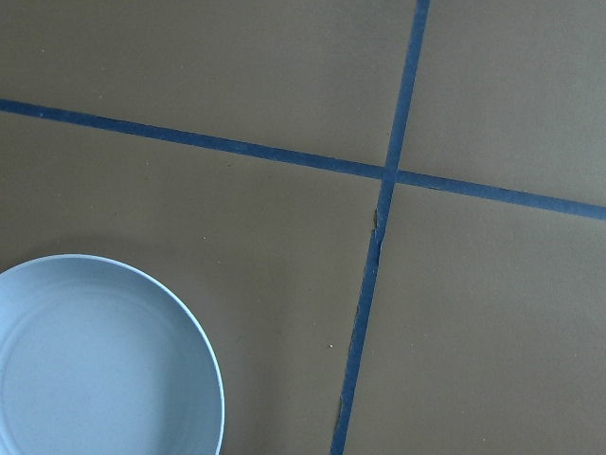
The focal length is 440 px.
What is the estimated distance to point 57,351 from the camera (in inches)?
13.91

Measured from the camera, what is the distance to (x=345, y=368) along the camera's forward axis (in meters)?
0.348

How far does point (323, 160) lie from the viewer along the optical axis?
0.351 m

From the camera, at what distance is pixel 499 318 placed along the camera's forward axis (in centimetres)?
34.4

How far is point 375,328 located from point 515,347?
0.110m

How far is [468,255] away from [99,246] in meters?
0.297

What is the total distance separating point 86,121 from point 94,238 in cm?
9.6

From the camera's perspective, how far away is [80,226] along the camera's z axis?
1.179 ft

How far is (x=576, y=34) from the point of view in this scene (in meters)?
0.344

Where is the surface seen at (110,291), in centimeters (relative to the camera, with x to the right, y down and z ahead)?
(-15.4, 5.2, 34.8)

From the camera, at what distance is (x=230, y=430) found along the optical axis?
0.352 metres

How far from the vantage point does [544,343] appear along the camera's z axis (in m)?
0.342

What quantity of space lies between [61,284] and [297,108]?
234 millimetres

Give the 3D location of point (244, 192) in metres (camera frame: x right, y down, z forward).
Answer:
(-0.048, -0.027, 0.354)

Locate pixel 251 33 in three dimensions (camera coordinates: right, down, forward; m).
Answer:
(-0.043, -0.156, 0.355)

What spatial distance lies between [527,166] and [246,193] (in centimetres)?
22.4

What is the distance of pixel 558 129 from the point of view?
0.344 m

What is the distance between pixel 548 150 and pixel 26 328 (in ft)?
1.440
